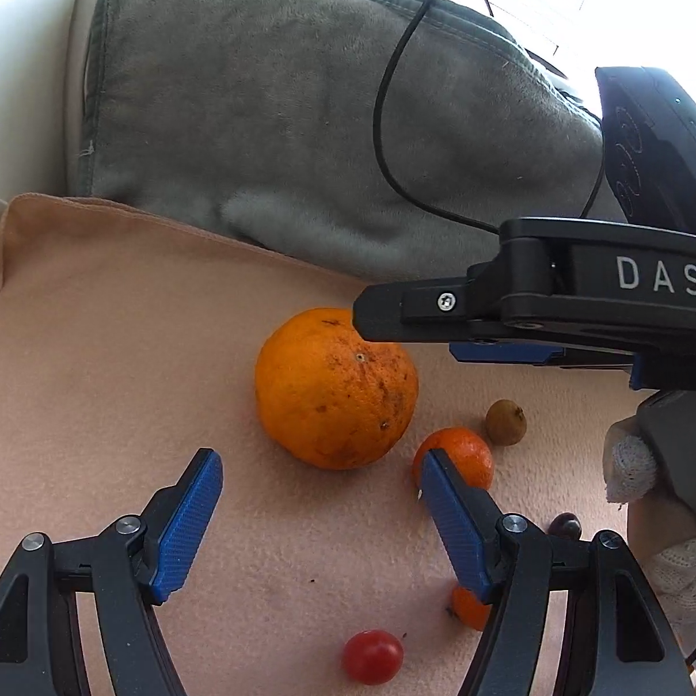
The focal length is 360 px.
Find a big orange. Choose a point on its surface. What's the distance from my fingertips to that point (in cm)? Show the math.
Where the fingertips would meet: at (321, 453), depth ≈ 13.1 cm
Big orange: at (336, 398), depth ≈ 13.0 cm
Forward = object depth - fingertip depth = 13.0 - 13.1 = -0.1 cm
Right of the fingertips ≈ 0.5 cm
Down from the fingertips ≈ -2.1 cm
Straight-line distance = sqrt(forward^2 + right^2 + down^2) = sqrt((-0.1)^2 + 0.5^2 + (-2.1)^2) = 2.2 cm
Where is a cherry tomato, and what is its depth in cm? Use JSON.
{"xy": [372, 658], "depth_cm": 9.6}
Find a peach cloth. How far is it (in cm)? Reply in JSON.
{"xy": [77, 380], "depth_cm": 14.2}
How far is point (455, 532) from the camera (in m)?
0.081
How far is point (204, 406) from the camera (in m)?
0.159
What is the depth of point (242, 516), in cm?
13.4
